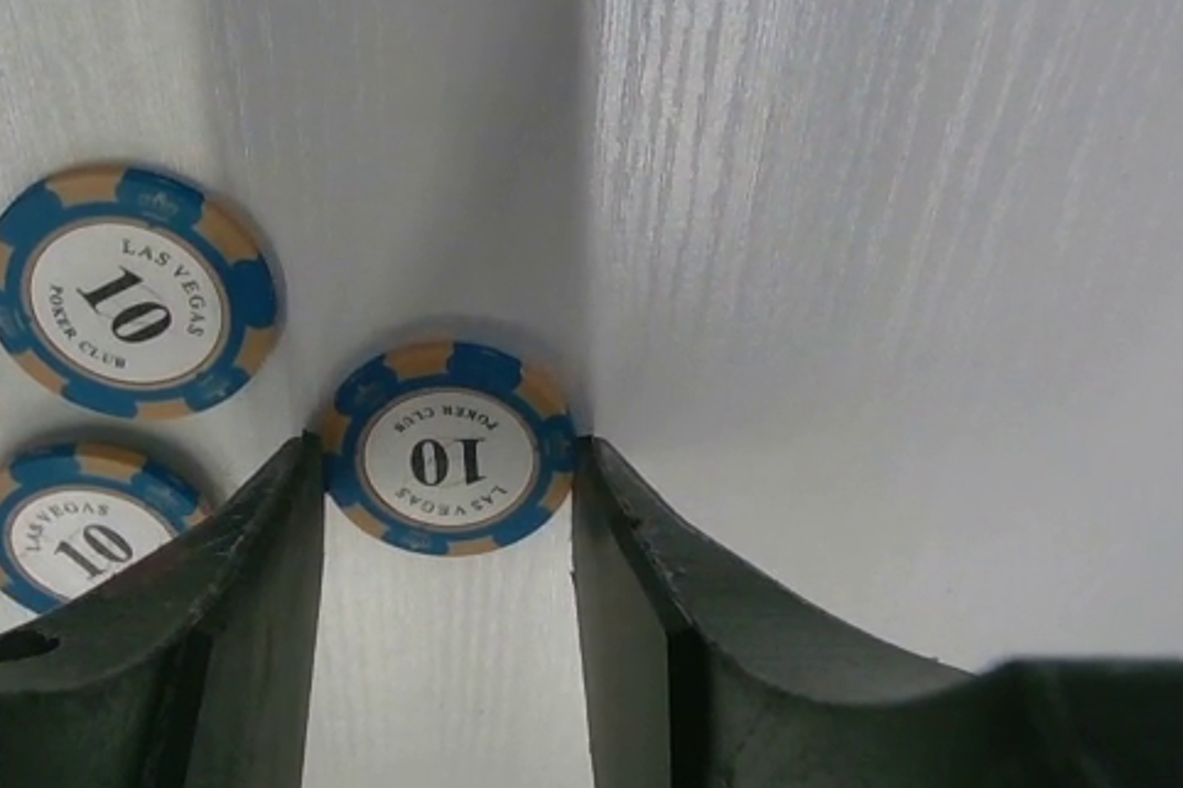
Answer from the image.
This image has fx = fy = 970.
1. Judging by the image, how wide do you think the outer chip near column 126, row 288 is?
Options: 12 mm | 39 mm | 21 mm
39 mm
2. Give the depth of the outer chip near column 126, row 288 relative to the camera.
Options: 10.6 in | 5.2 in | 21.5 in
5.2 in
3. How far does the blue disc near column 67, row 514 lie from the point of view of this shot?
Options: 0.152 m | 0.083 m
0.152 m
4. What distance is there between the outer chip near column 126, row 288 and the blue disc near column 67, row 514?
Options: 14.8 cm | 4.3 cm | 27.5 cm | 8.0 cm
4.3 cm
